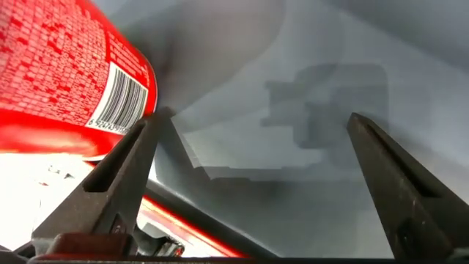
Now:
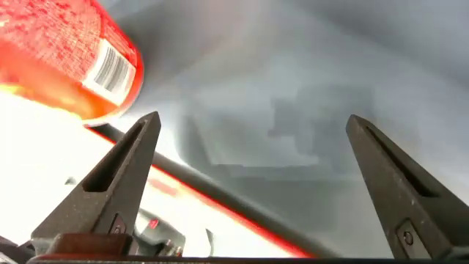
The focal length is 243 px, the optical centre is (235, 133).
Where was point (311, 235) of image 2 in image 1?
out of view
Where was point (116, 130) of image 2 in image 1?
hidden
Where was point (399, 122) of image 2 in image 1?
out of view
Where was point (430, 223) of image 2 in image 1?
on the gripper
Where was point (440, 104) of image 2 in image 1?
out of view
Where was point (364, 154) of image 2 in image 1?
on the gripper
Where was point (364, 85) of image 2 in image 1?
[445, 102]
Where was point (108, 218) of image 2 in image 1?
on the gripper
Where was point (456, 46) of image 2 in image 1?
out of view
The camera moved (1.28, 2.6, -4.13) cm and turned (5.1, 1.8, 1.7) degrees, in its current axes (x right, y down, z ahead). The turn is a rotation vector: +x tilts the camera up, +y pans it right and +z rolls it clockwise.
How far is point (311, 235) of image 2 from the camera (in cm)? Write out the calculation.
Same point in image 1: out of view, so can't triangulate
Estimated depth ≈ 14.9 cm
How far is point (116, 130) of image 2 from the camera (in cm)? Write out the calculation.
Same point in image 1: hidden, so can't triangulate
Estimated depth ≈ 16.2 cm
